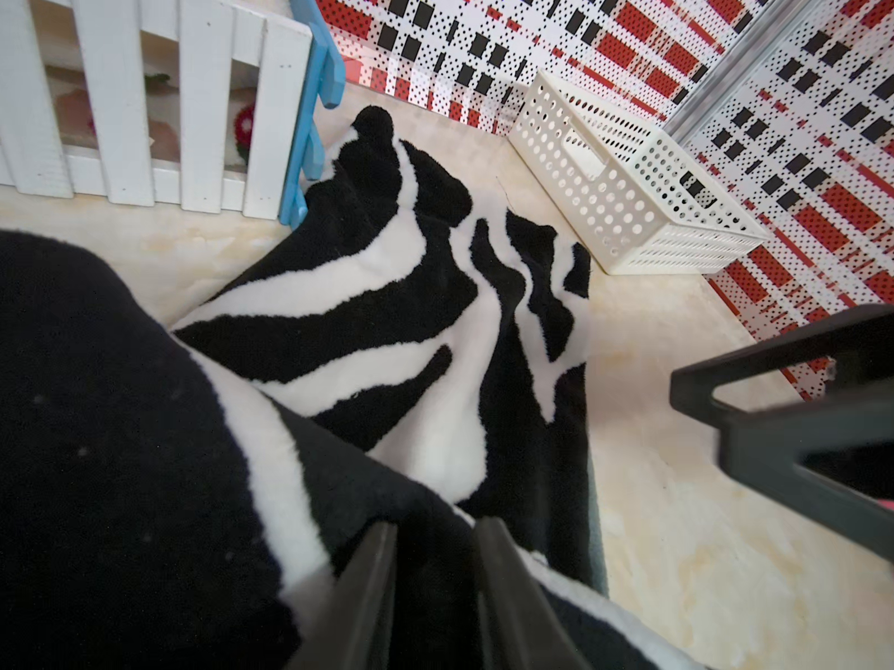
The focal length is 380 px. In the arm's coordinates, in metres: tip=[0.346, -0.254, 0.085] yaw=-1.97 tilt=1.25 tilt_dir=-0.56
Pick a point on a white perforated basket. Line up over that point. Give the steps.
White perforated basket: at (655, 217)
Going straight down, the gripper lands at: (352, 592)
Offset right in the image: about 0.233 m
Offset up in the image: about 0.291 m
Image right, in the arm's axes = (cos(yaw), sin(yaw)) = (cos(-1.97), sin(-1.97)) = (-0.389, -0.921)
Image up, in the arm's axes = (-sin(yaw), cos(yaw)) = (0.921, -0.389)
Move = offset right * image right + offset up * image up = 0.233 * (-0.389, -0.921) + 0.291 * (0.921, -0.389) = (0.177, -0.328) m
New position = tip + move = (0.346, -0.254) + (0.177, -0.328) = (0.523, -0.582) m
Length of the move = sqrt(0.177^2 + (-0.328)^2) = 0.373 m
Lined up before the move (within 0.02 m)? 0.373 >= 0.02, so no
